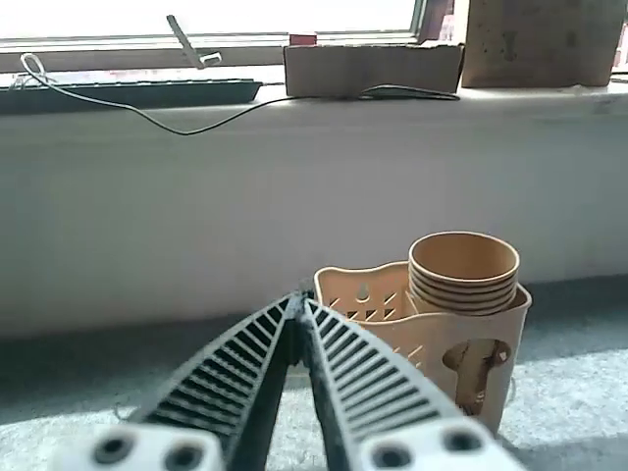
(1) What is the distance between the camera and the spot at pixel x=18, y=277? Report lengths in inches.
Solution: 19.9 inches.
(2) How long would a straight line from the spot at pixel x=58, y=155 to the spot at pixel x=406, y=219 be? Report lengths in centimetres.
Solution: 39.4 centimetres.
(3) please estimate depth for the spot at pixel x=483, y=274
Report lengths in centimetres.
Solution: 34.3 centimetres.
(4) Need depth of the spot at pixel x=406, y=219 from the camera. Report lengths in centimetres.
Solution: 55.2 centimetres.
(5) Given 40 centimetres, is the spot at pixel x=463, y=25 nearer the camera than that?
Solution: No.
